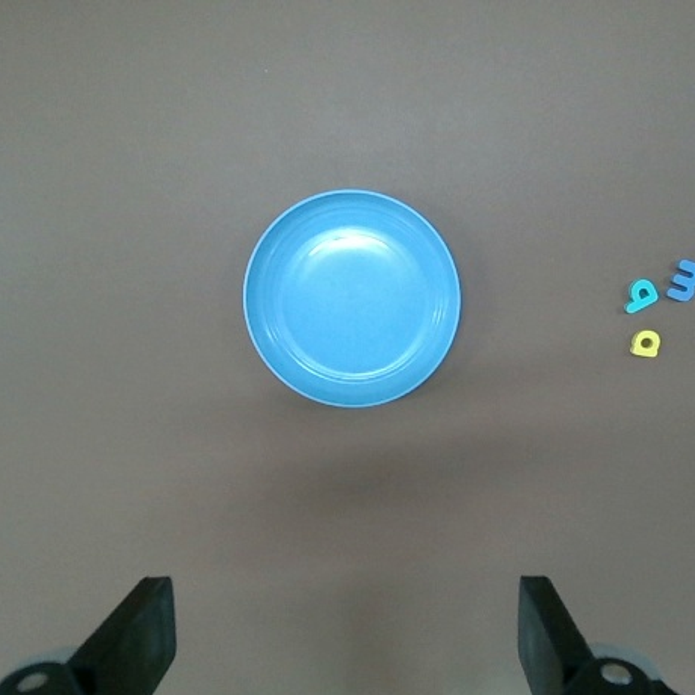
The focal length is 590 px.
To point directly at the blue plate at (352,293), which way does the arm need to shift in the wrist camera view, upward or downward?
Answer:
Up.
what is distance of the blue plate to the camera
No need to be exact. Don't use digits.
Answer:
Twenty-one inches.
